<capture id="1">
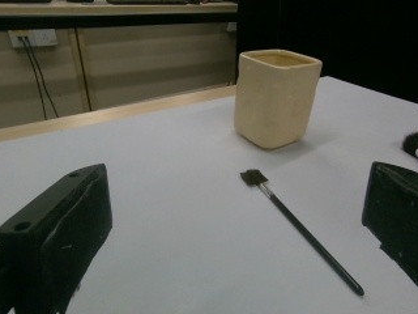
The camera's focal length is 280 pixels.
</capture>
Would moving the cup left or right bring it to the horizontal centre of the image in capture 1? Left.
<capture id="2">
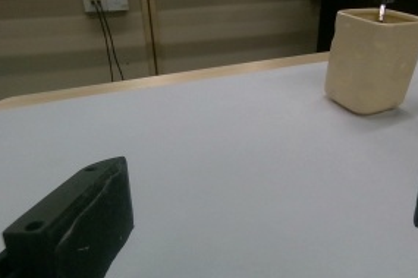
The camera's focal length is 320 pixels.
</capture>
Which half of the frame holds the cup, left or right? Right.
